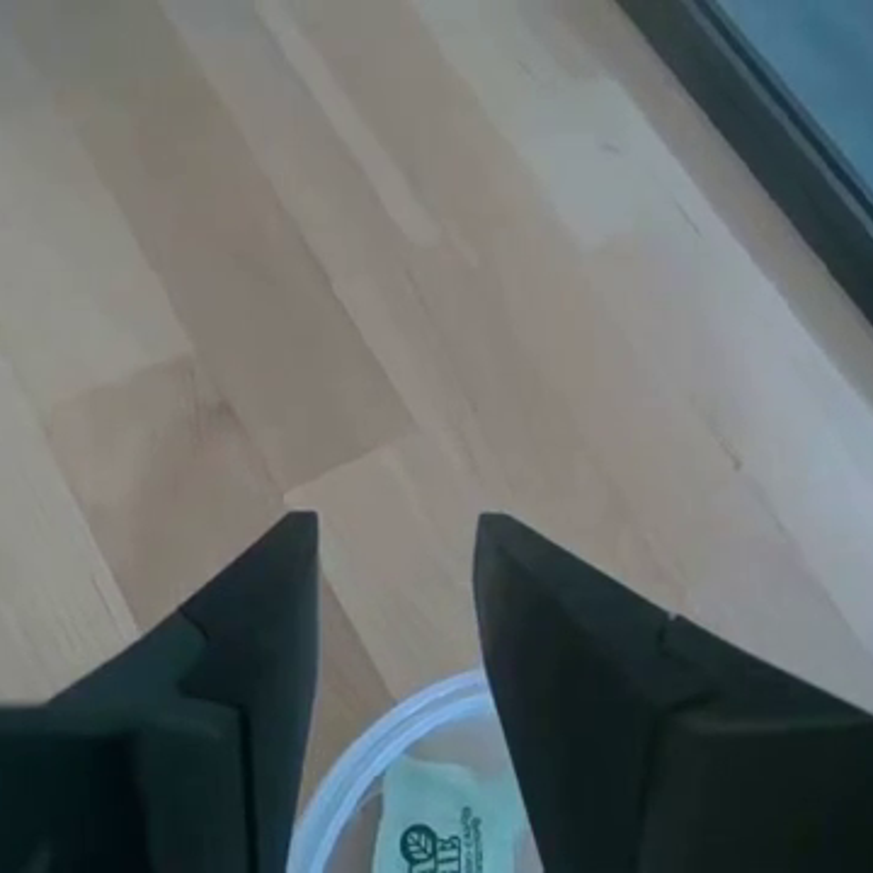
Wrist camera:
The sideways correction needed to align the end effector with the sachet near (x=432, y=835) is 1.5 centimeters to the right.
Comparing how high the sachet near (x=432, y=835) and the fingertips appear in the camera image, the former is lower.
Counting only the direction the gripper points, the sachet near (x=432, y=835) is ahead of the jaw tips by 4.3 centimeters.
